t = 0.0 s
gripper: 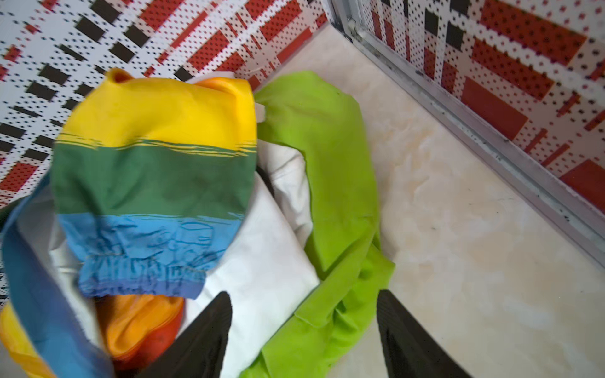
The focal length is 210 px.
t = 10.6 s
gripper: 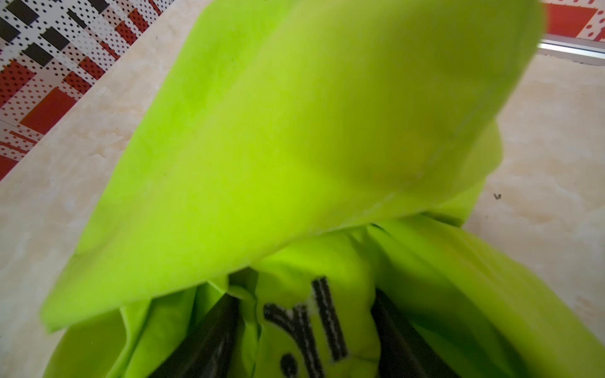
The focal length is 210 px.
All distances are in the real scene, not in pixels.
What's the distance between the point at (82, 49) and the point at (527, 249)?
580 mm.
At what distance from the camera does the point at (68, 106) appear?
343 mm.
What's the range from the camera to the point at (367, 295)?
73 mm.
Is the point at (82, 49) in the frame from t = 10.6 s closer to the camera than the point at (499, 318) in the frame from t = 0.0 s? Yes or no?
No.
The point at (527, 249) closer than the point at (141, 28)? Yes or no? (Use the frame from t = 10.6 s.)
Yes.
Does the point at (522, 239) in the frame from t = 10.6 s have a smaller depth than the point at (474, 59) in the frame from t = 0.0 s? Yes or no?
Yes.
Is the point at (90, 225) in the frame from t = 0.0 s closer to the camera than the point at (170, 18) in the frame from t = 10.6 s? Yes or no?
Yes.
